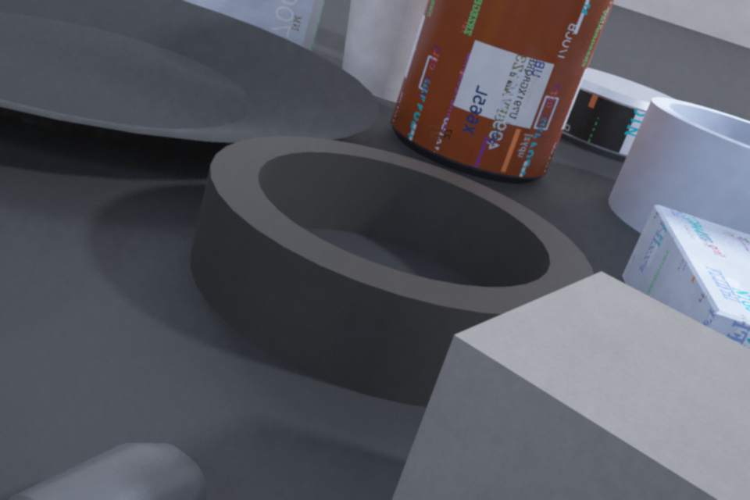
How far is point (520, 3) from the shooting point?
0.316 metres

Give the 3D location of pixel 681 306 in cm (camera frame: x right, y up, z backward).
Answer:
(8.1, -1.5, -22.0)

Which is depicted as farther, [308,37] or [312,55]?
[308,37]

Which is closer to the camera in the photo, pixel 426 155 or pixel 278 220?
pixel 278 220

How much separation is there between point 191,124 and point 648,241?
159 mm

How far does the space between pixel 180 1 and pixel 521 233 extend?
25.8cm

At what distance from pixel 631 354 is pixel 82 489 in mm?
74

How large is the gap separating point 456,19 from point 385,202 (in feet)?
0.379

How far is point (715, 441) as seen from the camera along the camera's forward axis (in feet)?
0.316

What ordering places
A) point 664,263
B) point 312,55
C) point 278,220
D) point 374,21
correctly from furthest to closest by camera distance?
point 374,21 → point 312,55 → point 664,263 → point 278,220

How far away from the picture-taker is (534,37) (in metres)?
0.321

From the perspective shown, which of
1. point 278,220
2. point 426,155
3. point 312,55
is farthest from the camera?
point 312,55

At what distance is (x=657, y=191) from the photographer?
0.336 metres

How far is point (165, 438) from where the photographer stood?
14.2 cm

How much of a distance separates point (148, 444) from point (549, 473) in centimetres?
5.8

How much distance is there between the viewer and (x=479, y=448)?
0.334ft

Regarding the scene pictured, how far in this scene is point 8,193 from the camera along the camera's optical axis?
20.8cm

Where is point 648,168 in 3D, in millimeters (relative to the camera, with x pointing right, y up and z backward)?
(113, 34, -342)

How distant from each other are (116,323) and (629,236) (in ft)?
0.744

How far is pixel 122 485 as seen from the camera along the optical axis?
0.109 metres

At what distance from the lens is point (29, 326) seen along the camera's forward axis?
160mm

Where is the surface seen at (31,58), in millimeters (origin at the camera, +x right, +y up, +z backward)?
(-125, 70, -302)
